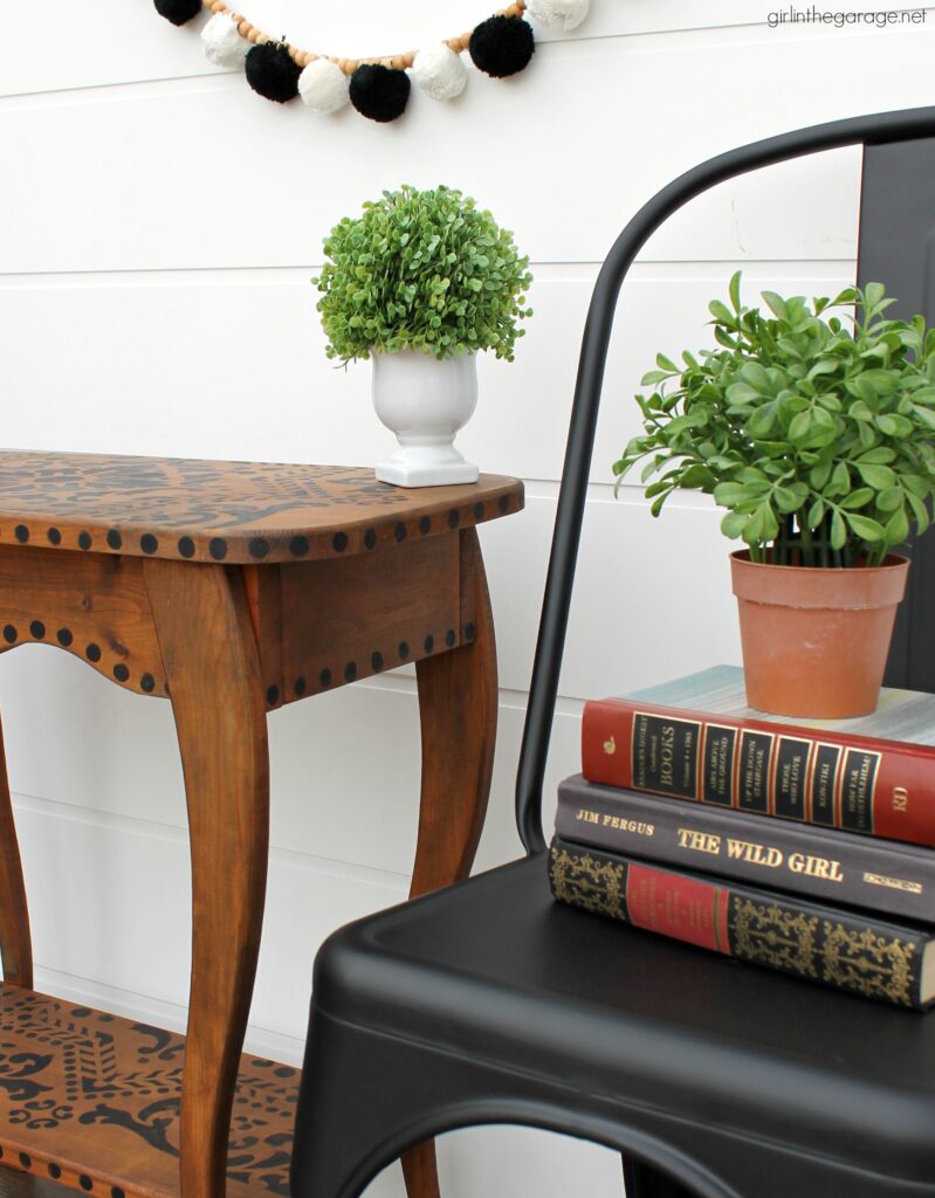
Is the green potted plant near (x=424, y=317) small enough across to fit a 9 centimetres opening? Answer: No.
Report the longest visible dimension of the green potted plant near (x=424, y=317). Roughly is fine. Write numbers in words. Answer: Twenty-two centimetres.
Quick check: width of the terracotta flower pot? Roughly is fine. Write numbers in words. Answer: Ten centimetres.
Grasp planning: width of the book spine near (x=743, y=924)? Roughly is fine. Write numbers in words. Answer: Four centimetres.
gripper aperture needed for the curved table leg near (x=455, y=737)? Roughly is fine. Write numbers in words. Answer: Five centimetres.
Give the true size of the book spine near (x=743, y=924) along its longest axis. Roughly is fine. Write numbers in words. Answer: Twenty-two centimetres.
